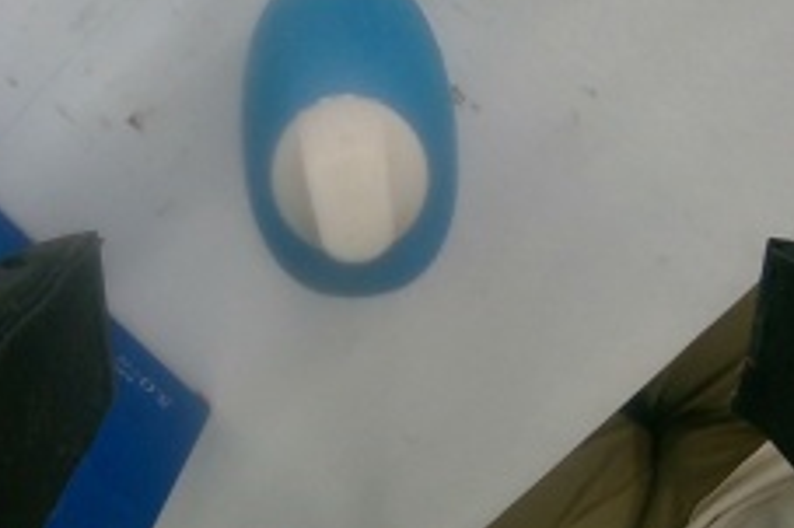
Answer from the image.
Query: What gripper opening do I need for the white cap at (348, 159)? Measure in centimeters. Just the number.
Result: 3.2
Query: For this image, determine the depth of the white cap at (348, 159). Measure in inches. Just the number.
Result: 5.9
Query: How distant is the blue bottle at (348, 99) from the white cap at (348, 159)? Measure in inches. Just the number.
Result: 0.6
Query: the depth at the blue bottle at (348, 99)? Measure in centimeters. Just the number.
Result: 15.9
